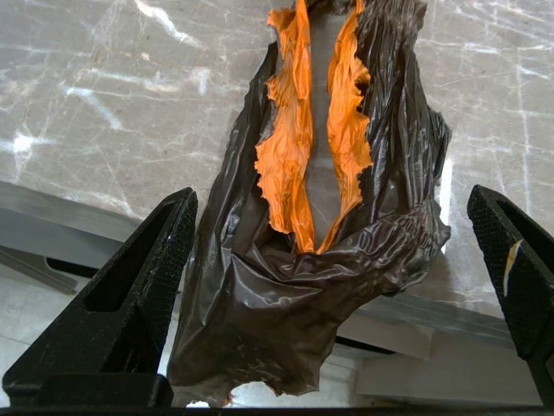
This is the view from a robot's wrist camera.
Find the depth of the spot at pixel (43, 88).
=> 158 mm.
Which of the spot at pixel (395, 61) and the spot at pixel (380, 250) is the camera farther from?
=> The spot at pixel (395, 61) is deeper.
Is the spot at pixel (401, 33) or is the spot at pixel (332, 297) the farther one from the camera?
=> That's the spot at pixel (401, 33).
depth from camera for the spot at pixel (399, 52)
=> Roughly 138 mm.
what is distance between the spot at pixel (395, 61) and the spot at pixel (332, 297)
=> It comes to 89 mm.
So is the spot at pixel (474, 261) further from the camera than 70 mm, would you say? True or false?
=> True
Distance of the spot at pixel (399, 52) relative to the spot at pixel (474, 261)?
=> About 83 mm apart.
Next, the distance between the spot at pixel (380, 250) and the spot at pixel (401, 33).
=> It's about 87 mm.
